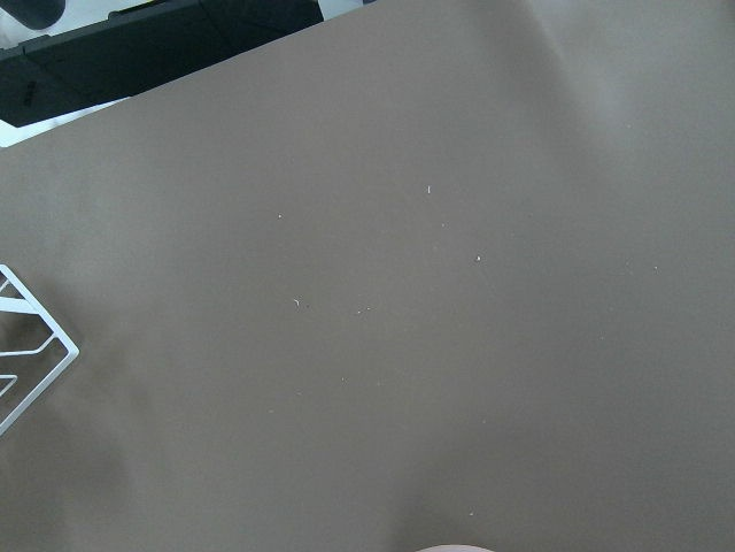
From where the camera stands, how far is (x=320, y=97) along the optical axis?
532 mm

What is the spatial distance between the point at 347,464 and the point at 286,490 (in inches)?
2.42

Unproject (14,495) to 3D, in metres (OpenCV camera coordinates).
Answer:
(-0.347, 0.211, 0.520)

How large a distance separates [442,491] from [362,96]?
379 millimetres

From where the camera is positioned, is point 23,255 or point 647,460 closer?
point 647,460

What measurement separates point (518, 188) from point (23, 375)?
0.518 m

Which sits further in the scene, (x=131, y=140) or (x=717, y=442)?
(x=131, y=140)

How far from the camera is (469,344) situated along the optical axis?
0.485 meters

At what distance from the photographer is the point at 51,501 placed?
51.4cm

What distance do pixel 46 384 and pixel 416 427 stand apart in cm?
36.5

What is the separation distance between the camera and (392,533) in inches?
18.63

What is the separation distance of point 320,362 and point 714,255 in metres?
0.364

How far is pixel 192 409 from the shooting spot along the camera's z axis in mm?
509

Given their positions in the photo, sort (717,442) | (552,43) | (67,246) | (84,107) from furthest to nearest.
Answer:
1. (84,107)
2. (67,246)
3. (552,43)
4. (717,442)

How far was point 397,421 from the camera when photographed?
48.5cm

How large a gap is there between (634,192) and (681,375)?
166mm

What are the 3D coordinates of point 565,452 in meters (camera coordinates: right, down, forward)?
(0.172, 0.151, 0.464)

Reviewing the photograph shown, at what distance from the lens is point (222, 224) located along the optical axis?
20.79 inches

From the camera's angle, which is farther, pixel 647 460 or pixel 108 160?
pixel 108 160

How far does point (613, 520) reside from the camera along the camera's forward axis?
1.487 feet

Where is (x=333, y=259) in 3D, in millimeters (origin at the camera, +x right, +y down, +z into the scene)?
(-33, -19, 510)

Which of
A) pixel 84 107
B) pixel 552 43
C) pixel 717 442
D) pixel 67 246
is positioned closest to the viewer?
pixel 717 442

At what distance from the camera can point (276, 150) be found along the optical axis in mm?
531
